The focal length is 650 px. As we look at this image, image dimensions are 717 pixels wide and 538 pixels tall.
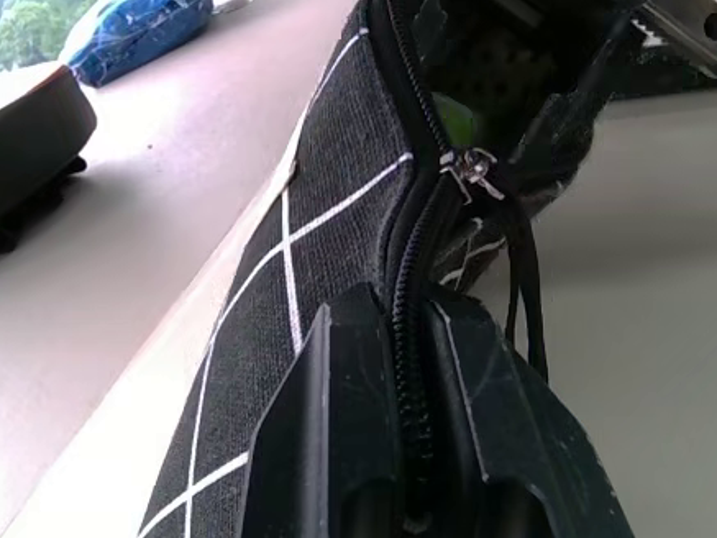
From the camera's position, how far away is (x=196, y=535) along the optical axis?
112 mm

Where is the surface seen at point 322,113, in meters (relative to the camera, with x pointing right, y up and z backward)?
(-0.008, 0.034, -0.143)

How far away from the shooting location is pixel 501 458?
6.3cm

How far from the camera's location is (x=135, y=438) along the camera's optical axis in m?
0.21

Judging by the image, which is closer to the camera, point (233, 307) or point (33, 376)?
point (233, 307)

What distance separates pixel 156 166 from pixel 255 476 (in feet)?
1.17

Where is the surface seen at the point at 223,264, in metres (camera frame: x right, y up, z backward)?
(-0.057, 0.001, -0.274)

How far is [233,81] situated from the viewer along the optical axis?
0.47 metres

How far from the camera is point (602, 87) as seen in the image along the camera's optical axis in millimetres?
142

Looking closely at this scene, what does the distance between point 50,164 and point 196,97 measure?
0.14m

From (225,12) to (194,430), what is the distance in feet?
2.05

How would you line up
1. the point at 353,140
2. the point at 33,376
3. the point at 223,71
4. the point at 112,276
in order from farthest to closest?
the point at 223,71 → the point at 112,276 → the point at 33,376 → the point at 353,140

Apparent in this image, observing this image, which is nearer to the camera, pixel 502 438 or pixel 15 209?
pixel 502 438

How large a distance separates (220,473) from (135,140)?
0.38m

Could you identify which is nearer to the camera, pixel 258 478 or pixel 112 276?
pixel 258 478

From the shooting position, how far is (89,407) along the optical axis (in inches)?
9.16

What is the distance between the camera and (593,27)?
0.14m

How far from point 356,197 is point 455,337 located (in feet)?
0.16

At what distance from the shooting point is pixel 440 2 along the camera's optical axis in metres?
0.14

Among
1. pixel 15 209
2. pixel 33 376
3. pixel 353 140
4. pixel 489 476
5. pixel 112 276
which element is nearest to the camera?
pixel 489 476

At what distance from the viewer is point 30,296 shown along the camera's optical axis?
0.32 meters

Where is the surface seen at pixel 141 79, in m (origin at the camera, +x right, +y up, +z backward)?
(-0.194, 0.170, -0.576)

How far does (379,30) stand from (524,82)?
0.131 ft
